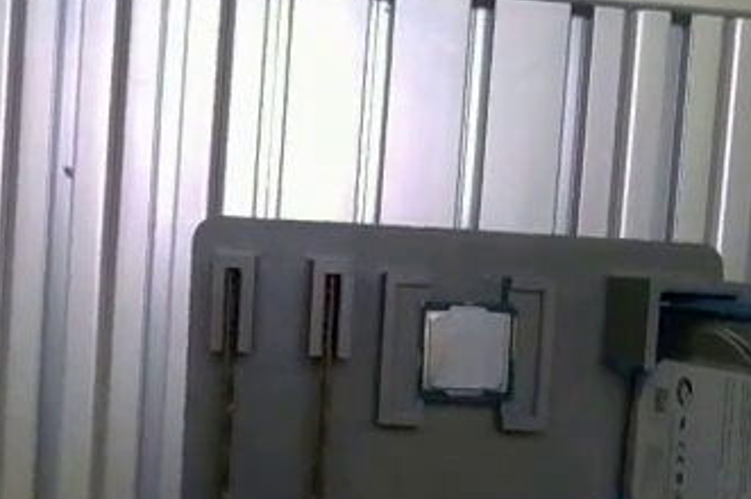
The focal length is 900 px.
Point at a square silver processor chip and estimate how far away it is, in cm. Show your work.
Position in the image: (468, 334)
Edge pixels: (467, 305), (467, 398)
Size in the image = 398 − 305 = 93 px
Real size ≈ 3.5 cm
Depth = focal length × real size ÷ size in the image = 900 × 3.5 ÷ 93 = 33.9 cm
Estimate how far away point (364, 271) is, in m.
0.340
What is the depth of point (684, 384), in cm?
30.5
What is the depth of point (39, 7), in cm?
34.0
